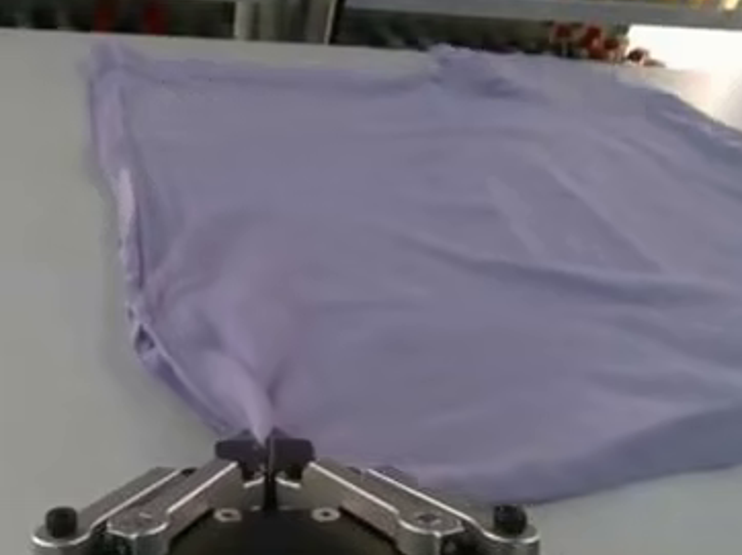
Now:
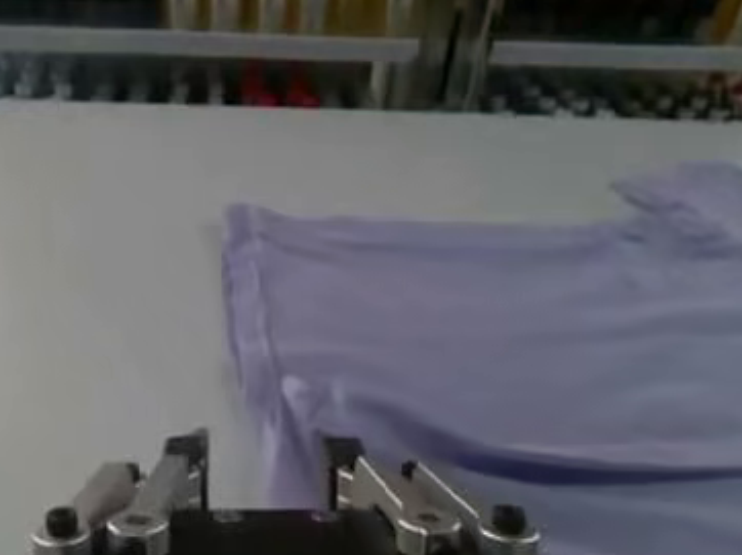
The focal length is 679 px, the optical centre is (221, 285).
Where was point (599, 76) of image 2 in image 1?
[454, 26]
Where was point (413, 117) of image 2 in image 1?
[250, 46]
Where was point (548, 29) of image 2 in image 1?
out of view
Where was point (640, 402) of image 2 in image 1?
[463, 348]
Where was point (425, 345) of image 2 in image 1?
[227, 292]
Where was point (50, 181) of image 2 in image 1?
out of view
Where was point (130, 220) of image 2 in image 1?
out of view
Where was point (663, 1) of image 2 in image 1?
out of view
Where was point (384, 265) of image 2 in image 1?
[193, 202]
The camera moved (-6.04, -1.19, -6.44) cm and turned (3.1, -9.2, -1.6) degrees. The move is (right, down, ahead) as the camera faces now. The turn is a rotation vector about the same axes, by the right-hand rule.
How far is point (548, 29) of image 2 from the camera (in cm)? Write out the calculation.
In image 1: out of view, so can't triangulate
Depth by eye ~ 116.2 cm
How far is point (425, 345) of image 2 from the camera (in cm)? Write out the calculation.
In image 1: (227, 292)
Lens distortion: small
With the camera's turn undone = (227, 292) rotated by (-3.1, 9.2, 1.6) degrees = (337, 331)
Disparity in x = 337 - 425 = -88 px
Pixels from centre = 337 - 221 = 116 px
Depth = (focal length * move right - pixels from centre * move ahead) / disparity = (679 * (-6.04) - 116 * (-6.44)) / (-88) = (-4101.16 - (-747.04)) / (-88) = -3354.12 / (-88) = 38.1 cm
